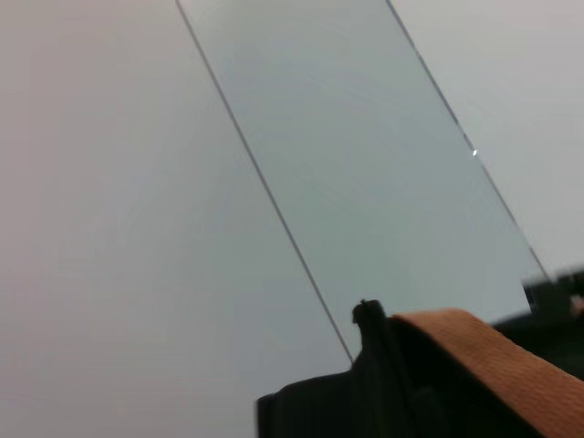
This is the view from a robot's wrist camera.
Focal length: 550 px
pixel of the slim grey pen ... Not found.
tiled wall pixel ... (365, 164)
